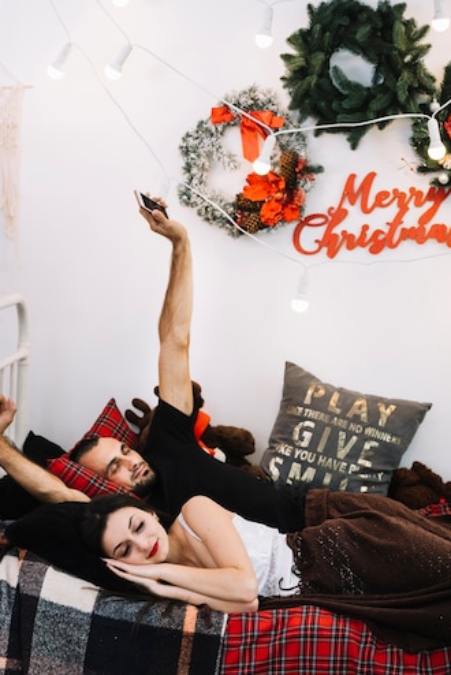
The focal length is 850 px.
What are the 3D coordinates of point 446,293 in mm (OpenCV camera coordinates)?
(688, -138, 2649)

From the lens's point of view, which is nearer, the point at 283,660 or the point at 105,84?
the point at 283,660

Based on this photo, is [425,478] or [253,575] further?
[425,478]

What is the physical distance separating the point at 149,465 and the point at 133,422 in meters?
0.37

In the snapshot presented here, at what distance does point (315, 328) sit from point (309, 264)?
0.21 metres

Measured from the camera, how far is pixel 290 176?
105 inches

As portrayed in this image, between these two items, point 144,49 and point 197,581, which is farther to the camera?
point 144,49

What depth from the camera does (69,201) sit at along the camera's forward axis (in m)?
2.87

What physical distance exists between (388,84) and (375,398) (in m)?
0.94

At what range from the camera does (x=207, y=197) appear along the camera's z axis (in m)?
2.75

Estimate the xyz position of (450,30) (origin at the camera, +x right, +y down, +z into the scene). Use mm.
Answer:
(678, -926, 2583)

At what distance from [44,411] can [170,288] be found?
0.77 m

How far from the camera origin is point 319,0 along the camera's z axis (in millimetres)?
2654

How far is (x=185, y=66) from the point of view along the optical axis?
2768mm

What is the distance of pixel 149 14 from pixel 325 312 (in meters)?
1.13

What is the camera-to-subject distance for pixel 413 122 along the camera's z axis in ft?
8.50

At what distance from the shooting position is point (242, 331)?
2809 millimetres

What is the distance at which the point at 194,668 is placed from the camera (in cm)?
184

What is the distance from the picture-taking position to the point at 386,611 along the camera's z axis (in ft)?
6.16

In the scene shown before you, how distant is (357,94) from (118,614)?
64.0 inches

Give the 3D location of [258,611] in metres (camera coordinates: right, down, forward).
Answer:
(0.08, 0.64, 1.96)
